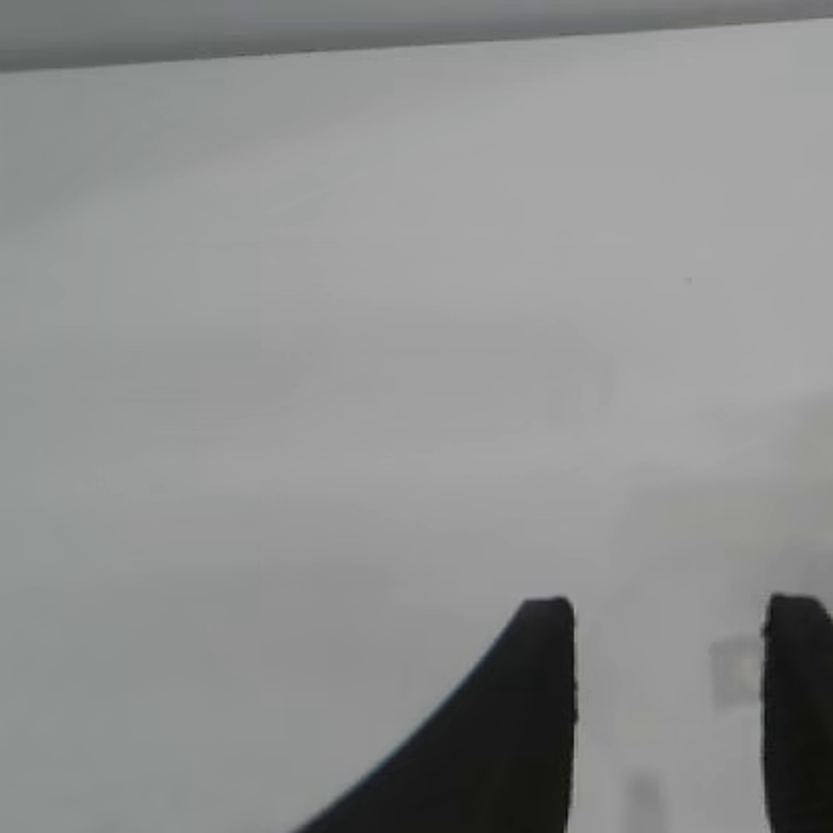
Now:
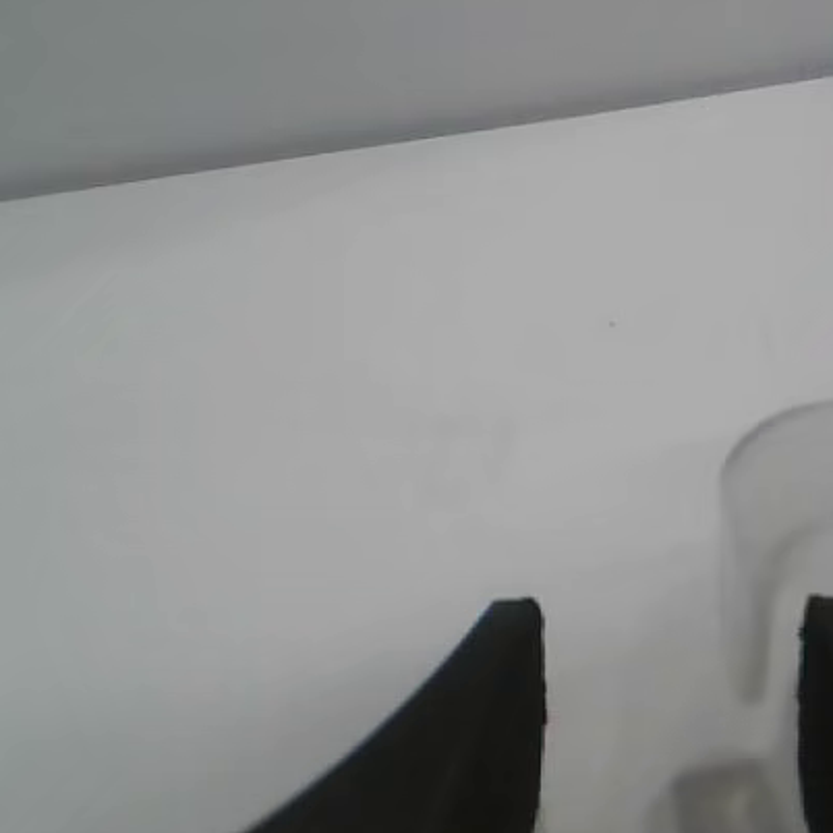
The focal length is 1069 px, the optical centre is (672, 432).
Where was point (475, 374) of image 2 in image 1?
[589, 308]
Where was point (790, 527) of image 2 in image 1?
[803, 475]
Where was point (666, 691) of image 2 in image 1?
[710, 586]
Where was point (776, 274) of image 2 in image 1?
[823, 239]
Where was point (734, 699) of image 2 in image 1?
[752, 597]
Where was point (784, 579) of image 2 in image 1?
[794, 515]
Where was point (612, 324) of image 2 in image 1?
[693, 272]
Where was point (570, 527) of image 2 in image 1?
[655, 455]
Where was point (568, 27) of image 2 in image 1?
out of view
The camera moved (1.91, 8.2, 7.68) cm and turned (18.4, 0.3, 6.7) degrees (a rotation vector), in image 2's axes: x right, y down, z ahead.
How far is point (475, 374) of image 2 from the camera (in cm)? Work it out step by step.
Match in image 1: (589, 308)
Lens distortion: small
Corrected for the turn = (589, 308) rotated by (-18.4, -0.3, -6.7) degrees = (588, 665)
Parallax in y = 665 - 374 = 291 px
Pixels from centre = 665 - 432 = 233 px
Depth = (focal length * move down - pixels from centre * move ahead) / parallax = (1069 * 8.2 - 233 * 7.68) / 291 = (8765.8 - 1789.44) / 291 = 6976.36 / 291 = 24.0 cm
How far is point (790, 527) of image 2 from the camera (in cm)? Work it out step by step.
Match in image 1: (803, 475)
Lens distortion: small
Corrected for the turn = (803, 475) rotated by (-18.4, -0.3, -6.7) degrees = (831, 818)
Parallax in y = 818 - 527 = 291 px
Pixels from centre = 818 - 432 = 386 px
Depth = (focal length * move down - pixels from centre * move ahead) / parallax = (1069 * 8.2 - 386 * 7.68) / 291 = (8765.8 - 2964.48) / 291 = 5801.32 / 291 = 19.9 cm
